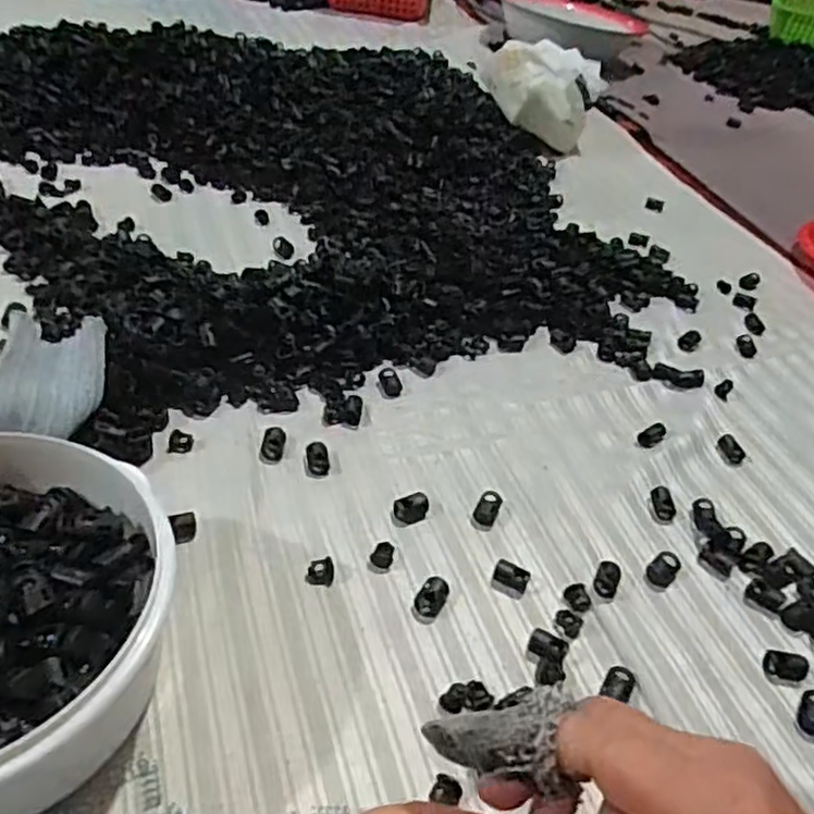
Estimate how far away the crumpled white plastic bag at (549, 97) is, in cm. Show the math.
Opposite edges: (483, 60), (585, 123)
Physical span ~ 14.1 cm
Apparent span = sqrt((585 - 483)**2 + (123 - 60)**2) = 120 px
Focal length ~ 720 px
Distance from the camera = focal length * physical span / apparent span = 720 * 14.1 / 120 = 84.6 cm
